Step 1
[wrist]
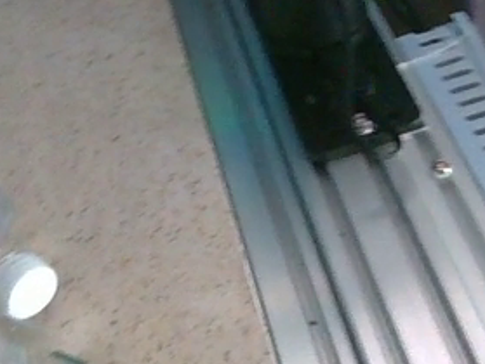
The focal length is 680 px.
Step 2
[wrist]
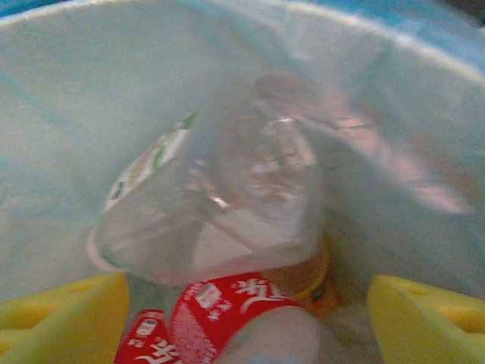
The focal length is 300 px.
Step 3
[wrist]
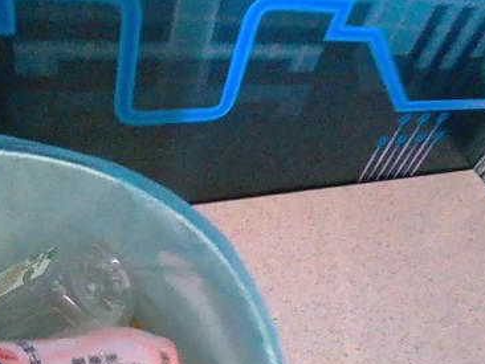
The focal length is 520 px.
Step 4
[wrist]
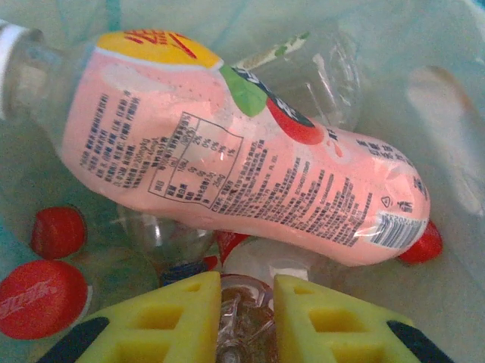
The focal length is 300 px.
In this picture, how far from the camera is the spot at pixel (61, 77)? 9.2 cm.
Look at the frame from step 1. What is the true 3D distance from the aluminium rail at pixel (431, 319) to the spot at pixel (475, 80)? 15.3 cm.
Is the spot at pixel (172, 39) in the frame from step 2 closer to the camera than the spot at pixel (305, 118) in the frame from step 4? Yes.
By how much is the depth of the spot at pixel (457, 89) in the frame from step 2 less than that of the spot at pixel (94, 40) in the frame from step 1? 42.5 cm.
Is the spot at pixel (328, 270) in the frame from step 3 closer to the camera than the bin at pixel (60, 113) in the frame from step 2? No.
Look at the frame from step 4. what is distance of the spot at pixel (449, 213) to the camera 16.5 cm.
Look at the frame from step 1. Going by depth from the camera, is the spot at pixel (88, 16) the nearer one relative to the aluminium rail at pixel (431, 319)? No.
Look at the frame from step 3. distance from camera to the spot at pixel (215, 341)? 26.6 cm.
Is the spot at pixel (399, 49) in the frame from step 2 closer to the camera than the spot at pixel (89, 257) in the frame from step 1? Yes.
